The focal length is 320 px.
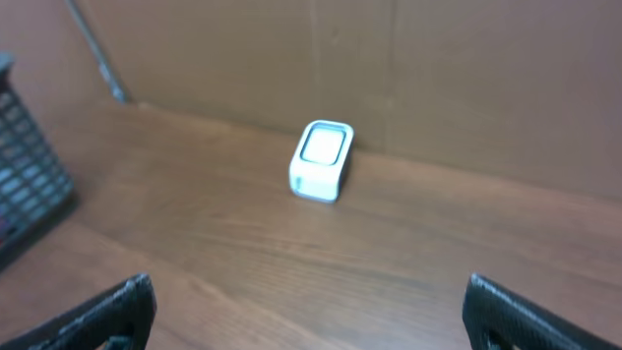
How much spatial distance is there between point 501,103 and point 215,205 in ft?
1.679

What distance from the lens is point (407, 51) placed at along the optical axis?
1.671 feet

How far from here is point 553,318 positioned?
67 millimetres

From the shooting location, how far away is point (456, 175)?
0.587 m

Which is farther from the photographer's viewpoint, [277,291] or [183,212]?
[183,212]

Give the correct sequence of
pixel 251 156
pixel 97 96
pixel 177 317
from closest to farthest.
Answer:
1. pixel 177 317
2. pixel 251 156
3. pixel 97 96

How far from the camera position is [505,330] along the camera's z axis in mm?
76

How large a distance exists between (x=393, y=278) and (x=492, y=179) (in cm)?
27.7

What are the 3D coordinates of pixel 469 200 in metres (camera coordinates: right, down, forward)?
(0.269, 0.042, 0.541)

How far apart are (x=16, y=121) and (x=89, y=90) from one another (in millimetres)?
536

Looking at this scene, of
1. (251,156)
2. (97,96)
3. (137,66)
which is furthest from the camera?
(97,96)

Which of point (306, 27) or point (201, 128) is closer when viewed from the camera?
point (306, 27)

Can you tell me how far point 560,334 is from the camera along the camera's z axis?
0.201ft

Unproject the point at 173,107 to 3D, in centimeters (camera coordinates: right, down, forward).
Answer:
(-38.8, -19.1, 89.4)

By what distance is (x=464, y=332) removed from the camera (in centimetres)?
39.0

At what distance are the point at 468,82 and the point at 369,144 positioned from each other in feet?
0.730

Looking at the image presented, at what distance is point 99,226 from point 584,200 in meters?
0.835

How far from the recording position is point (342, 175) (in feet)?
1.871

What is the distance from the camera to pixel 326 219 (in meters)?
0.541

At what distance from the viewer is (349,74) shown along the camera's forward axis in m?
0.582

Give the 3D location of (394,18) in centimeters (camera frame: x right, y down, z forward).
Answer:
(12.7, -24.0, 48.7)

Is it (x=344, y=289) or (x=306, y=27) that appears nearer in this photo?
(x=344, y=289)

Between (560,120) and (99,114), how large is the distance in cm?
106.9
